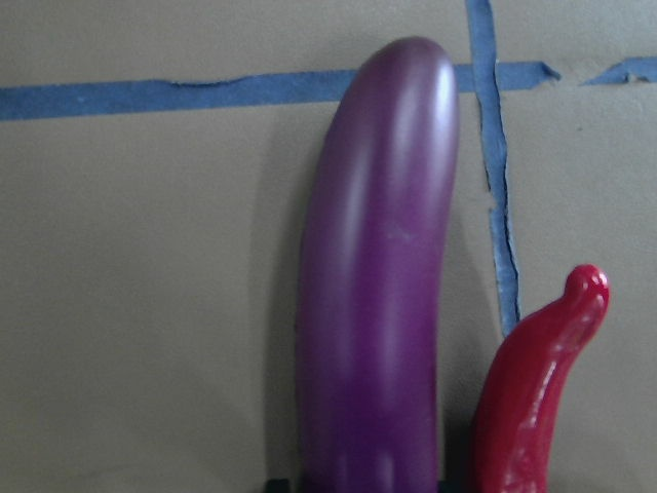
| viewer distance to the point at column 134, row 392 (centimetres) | 15.0 |
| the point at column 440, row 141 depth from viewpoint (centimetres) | 13.5 |
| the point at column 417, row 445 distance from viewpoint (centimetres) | 13.5 |
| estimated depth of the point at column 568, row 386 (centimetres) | 17.9 |
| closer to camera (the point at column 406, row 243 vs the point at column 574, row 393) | point at column 406, row 243 |
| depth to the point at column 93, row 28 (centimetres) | 14.7 |
